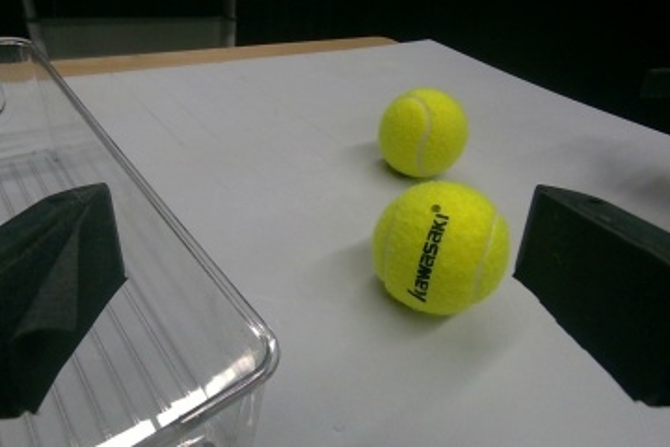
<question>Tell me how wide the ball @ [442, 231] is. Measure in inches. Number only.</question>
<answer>2.4</answer>
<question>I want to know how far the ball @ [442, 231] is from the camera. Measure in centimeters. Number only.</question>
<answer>17.8</answer>
